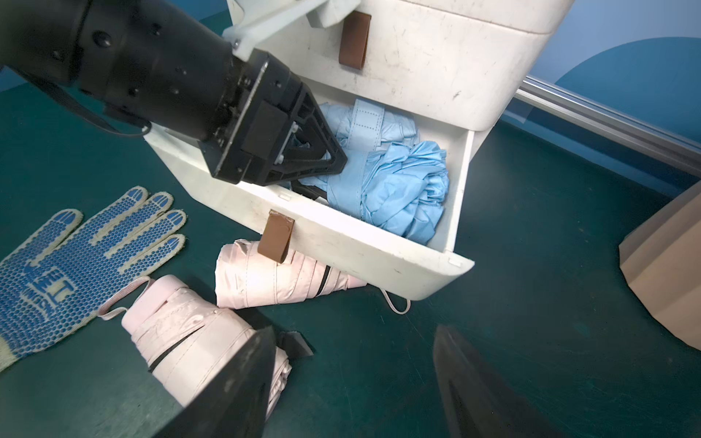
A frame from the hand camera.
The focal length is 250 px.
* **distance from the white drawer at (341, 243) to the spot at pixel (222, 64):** 12.7 cm
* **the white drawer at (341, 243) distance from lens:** 18.7 cm
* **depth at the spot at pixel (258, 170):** 15.2 cm
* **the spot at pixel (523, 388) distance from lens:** 25.4 cm
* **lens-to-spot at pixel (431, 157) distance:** 22.7 cm
